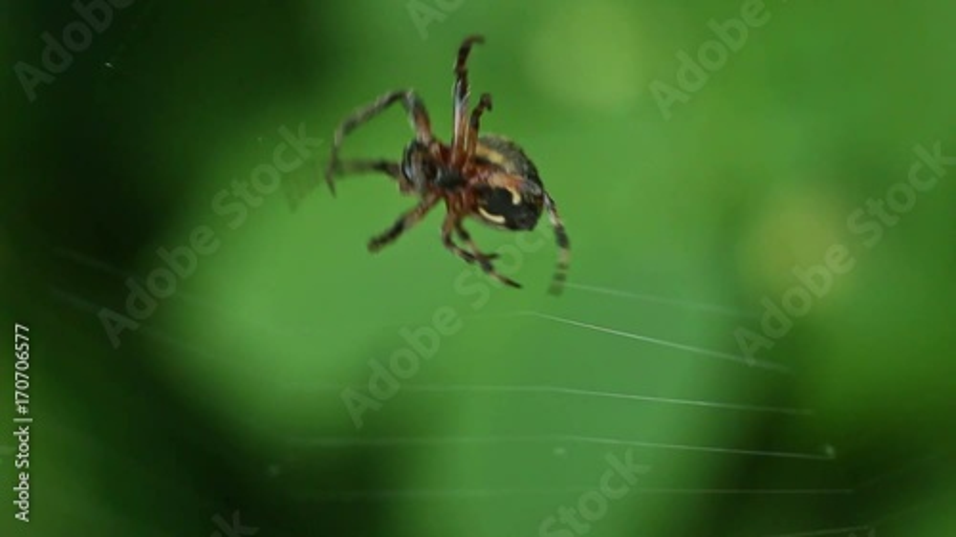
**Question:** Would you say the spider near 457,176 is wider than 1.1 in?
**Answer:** Nope

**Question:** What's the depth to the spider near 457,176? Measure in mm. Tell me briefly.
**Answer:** The spider near 457,176 has a depth from the camera of 126 mm.

